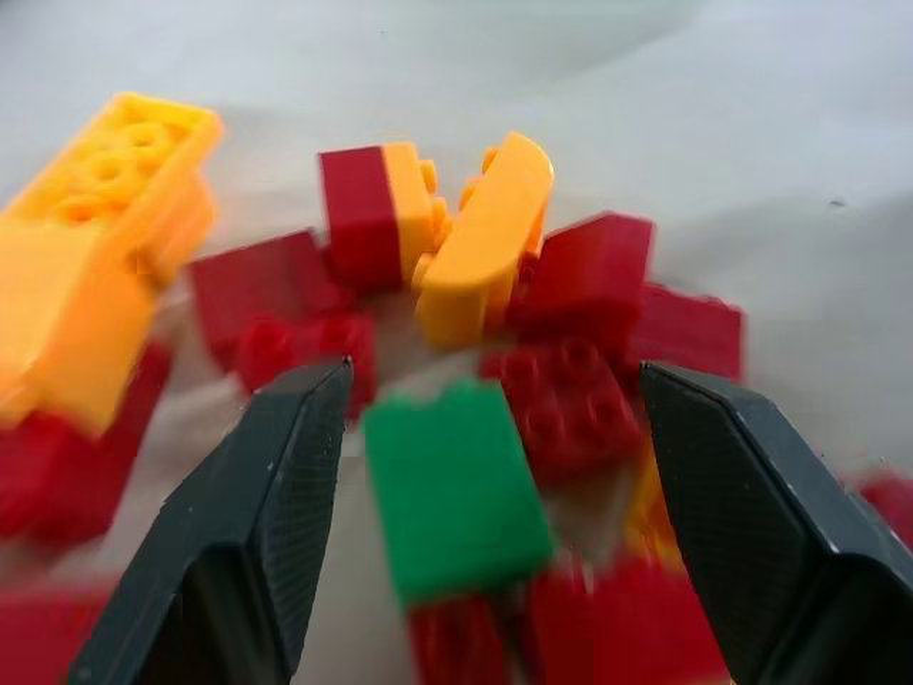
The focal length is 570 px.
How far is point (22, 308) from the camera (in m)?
0.119
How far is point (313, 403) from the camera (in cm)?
7.8
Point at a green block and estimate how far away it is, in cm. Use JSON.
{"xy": [454, 491], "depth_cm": 11.2}
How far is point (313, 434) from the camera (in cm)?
7.7
